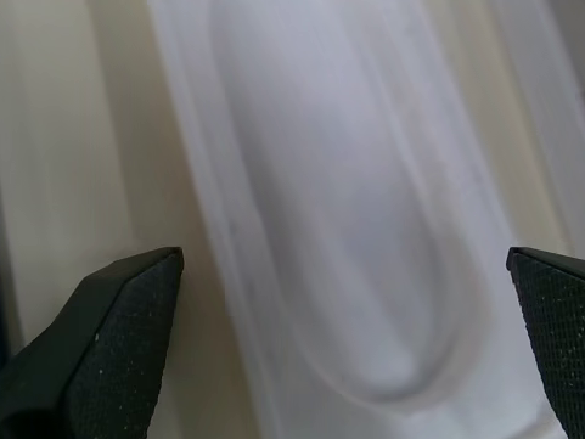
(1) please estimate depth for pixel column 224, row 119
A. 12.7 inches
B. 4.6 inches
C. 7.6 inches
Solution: B
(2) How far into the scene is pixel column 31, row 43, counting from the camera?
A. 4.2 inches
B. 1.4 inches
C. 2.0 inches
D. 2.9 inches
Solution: A
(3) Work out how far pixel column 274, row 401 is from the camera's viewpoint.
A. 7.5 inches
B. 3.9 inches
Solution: B
